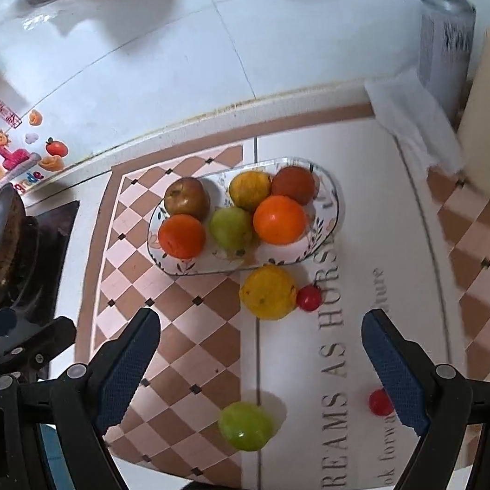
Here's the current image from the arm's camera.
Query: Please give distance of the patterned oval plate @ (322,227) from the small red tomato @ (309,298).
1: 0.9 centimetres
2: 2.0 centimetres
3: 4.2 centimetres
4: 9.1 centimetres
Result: 4
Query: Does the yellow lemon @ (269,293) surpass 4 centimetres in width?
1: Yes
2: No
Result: 1
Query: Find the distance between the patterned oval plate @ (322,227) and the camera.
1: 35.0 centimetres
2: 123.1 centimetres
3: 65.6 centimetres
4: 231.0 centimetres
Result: 1
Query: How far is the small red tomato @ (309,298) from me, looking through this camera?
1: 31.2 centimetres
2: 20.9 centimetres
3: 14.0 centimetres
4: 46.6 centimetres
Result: 1
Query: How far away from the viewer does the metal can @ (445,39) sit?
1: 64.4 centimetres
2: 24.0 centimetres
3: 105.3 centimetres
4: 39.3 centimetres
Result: 2
